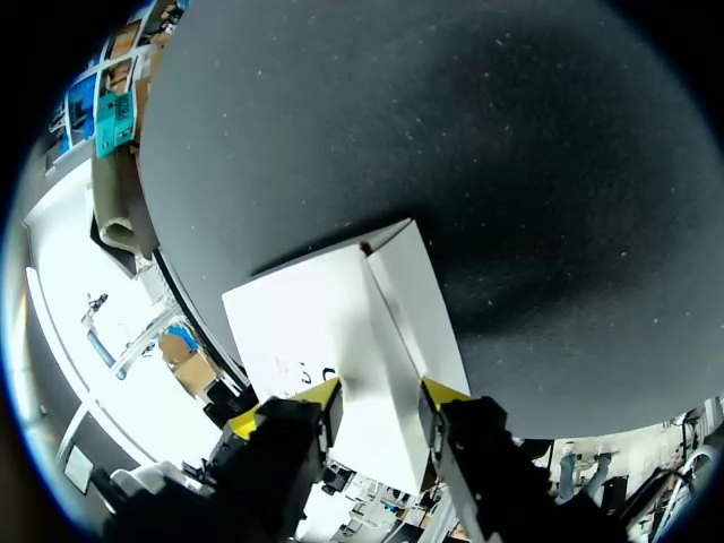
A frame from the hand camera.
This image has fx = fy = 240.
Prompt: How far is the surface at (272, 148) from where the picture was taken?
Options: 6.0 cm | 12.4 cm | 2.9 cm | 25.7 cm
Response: 12.4 cm

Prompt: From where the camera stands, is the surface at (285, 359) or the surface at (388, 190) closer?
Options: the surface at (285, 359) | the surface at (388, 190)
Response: the surface at (388, 190)

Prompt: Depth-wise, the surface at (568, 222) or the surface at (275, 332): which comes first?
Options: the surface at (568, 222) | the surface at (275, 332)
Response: the surface at (568, 222)

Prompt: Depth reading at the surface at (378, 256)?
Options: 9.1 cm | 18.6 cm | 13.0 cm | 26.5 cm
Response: 9.1 cm

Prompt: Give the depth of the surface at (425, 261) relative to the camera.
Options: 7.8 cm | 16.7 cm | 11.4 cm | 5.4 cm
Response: 11.4 cm

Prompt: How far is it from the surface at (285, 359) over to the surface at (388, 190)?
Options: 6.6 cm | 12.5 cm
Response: 12.5 cm

